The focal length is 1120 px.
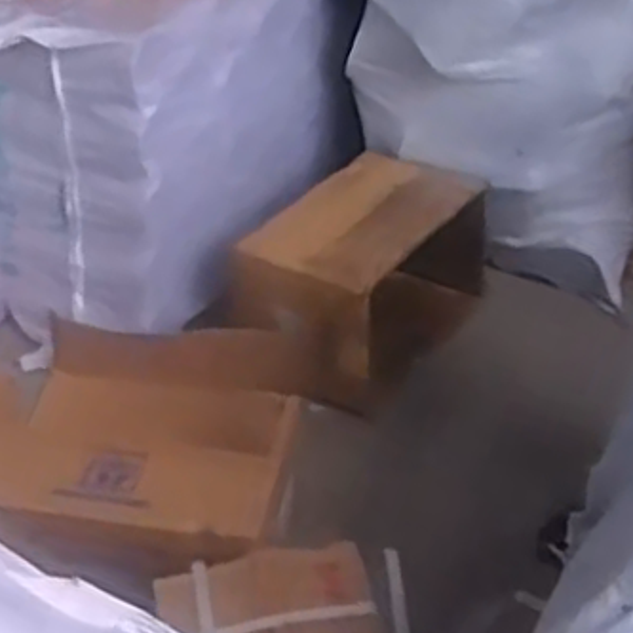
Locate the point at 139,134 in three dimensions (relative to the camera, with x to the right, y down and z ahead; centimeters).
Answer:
(-21.8, -22.6, 137.4)

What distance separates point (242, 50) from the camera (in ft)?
4.95

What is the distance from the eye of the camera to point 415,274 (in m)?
1.49

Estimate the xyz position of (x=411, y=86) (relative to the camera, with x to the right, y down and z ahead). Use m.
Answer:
(0.138, -0.335, 1.612)

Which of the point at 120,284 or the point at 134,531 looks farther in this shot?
the point at 120,284

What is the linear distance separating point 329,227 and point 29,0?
1.638 feet

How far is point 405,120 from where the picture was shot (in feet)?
5.36

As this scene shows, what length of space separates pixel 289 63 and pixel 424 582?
776 mm

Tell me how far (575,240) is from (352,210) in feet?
1.22

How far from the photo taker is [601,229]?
168.7cm

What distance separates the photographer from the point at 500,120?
5.154ft

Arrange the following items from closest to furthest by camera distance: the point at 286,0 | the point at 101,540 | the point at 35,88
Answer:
the point at 101,540, the point at 35,88, the point at 286,0

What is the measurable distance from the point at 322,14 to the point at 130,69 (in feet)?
1.39

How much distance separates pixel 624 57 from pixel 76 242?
817 mm

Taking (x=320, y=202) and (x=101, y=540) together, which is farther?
(x=320, y=202)

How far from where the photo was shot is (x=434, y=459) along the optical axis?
1.72 metres

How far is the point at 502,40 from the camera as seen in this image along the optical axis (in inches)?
59.46

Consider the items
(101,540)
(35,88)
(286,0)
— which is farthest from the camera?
(286,0)

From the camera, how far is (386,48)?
5.289 feet

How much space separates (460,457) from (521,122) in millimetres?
504

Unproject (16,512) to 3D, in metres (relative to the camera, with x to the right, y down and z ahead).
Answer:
(-0.299, 0.193, 1.134)

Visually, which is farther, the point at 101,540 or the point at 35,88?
the point at 35,88

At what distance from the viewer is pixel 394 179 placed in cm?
155.9
